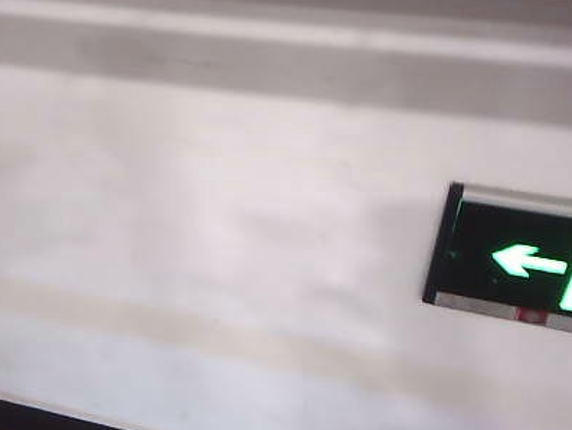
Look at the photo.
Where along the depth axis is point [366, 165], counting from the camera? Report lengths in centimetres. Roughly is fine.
64 centimetres, roughly.
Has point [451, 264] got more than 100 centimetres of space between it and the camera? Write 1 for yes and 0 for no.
0
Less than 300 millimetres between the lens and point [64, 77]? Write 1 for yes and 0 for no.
0
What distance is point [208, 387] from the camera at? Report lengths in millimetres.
The camera is 900 millimetres from point [208, 387].
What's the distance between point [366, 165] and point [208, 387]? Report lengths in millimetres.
That's roughly 429 millimetres.
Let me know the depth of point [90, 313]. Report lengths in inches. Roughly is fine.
I'd estimate 34 inches.
